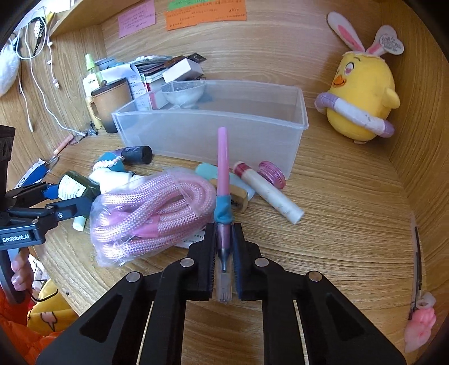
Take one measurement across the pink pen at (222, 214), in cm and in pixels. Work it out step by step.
Real size ≈ 1.2 cm
Opposite edges: (214, 214), (231, 214)
Size in pixels = 231 − 214 = 17 px
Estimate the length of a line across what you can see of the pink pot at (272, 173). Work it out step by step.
Real size ≈ 3.5 cm
Opposite edges: (259, 163), (285, 184)
Size in pixels = √((285 − 259)² + (184 − 163)²) = 33 px
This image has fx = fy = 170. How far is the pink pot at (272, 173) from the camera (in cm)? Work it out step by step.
Depth = focal length × real size / size in pixels = 170 × 3.5 / 33 = 18.0 cm
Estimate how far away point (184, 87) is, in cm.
30.2
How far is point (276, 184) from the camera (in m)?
0.170
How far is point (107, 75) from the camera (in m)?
0.287
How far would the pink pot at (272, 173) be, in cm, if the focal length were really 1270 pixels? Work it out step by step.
Depth = focal length × real size / size in pixels = 1270 × 3.5 / 33 = 134.7 cm
